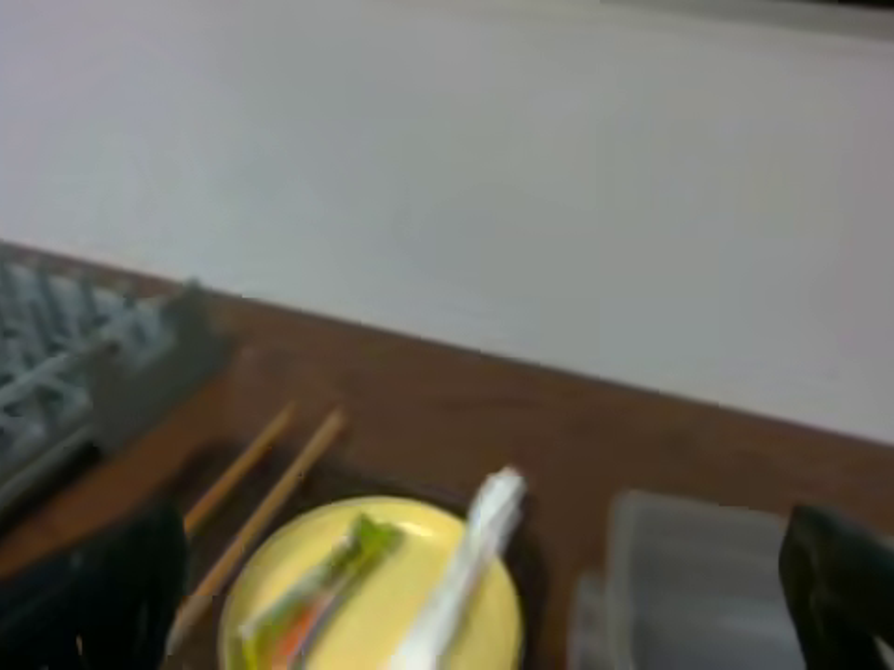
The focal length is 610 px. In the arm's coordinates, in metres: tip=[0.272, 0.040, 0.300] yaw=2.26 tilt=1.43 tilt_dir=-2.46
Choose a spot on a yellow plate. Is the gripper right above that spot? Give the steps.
Yellow plate: at (365, 631)
Where the gripper would land: below the picture
Error right in the picture ~ -0.057 m
Error up in the picture ~ 0.161 m
Picture right, in the arm's axes = (cos(yaw), sin(yaw)) = (cos(2.26), sin(2.26)) = (-0.636, 0.772)
Picture up, in the arm's axes = (-sin(yaw), cos(yaw)) = (-0.772, -0.636)
Move = error right * picture right + error up * picture up = -0.057 * (-0.636, 0.772) + 0.161 * (-0.772, -0.636) = (-0.088, -0.146) m
New position = tip + move = (0.272, 0.040) + (-0.088, -0.146) = (0.184, -0.106) m
Length of the move = sqrt((-0.088)**2 + (-0.146)**2) = 0.170 m
Lined up (within 0.02 m)? 0.170 >= 0.02, so no
